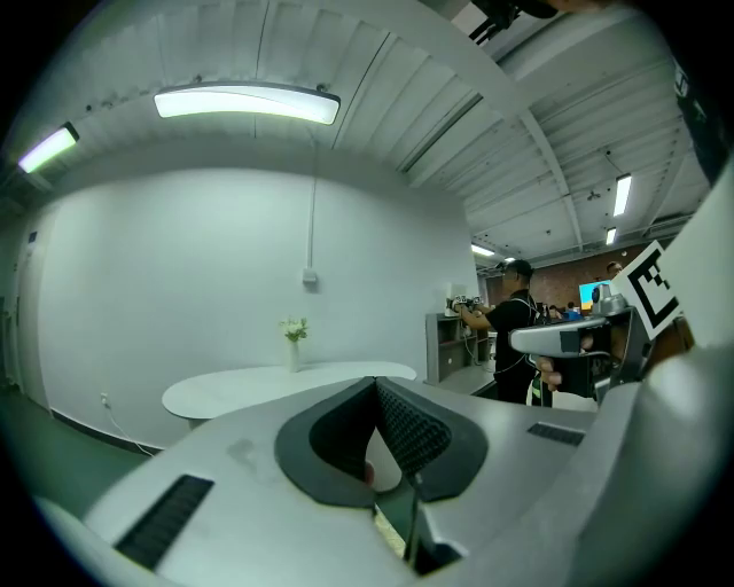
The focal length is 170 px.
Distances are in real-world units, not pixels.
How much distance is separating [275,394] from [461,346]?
5.840ft

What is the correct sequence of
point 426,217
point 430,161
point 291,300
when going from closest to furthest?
1. point 291,300
2. point 430,161
3. point 426,217

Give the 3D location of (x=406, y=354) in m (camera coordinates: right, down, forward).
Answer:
(0.301, 0.503, 1.345)

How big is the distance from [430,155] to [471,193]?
1.000m

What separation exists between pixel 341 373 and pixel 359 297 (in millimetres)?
543

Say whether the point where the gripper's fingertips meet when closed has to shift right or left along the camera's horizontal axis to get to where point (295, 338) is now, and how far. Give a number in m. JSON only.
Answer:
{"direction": "left", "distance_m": 0.401}

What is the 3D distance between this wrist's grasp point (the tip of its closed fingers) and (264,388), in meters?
0.748

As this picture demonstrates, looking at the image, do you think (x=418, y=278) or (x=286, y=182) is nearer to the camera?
(x=286, y=182)

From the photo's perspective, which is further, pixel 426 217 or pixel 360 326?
pixel 426 217

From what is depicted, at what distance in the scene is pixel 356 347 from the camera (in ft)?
3.810

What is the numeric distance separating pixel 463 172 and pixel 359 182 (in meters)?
1.212

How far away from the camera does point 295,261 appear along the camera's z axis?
40.98 inches

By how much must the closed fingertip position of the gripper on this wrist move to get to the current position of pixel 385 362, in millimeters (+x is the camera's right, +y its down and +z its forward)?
(92, 373, 898)

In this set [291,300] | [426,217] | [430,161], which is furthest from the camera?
[426,217]

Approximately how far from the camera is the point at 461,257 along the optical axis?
1.850 meters

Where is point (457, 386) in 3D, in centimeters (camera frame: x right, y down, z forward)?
(70.6, 75.8, 120.9)

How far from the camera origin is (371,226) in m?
1.326

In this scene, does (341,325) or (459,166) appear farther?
(459,166)

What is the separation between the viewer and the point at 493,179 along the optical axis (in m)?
1.559

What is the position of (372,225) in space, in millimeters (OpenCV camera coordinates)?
(21, -546, 1331)

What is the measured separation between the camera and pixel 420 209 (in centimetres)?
161.2

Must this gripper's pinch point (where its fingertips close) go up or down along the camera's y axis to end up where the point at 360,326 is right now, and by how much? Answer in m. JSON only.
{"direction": "down", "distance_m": 0.178}

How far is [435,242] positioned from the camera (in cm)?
165.5

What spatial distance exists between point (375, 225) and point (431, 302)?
0.847 metres

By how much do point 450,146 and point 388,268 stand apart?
1.158 meters

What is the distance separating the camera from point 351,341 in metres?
1.151

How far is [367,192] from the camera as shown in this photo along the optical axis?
1349 mm
